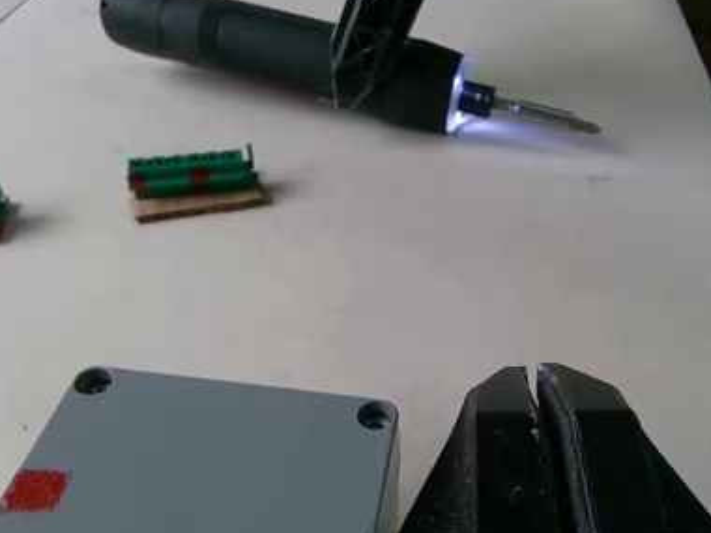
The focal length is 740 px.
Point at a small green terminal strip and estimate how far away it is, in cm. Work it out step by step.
Pixel: (199, 172)
Edge pixels: (127, 181), (254, 166)
Span in the image = √((254 − 127)² + (181 − 166)²) = 128 px
Physical span ≈ 4.7 cm
Depth = focal length × physical span ÷ span in the image = 740 × 4.7 ÷ 128 = 27.2 cm
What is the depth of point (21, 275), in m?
0.26
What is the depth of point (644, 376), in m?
0.25
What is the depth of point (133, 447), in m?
0.15
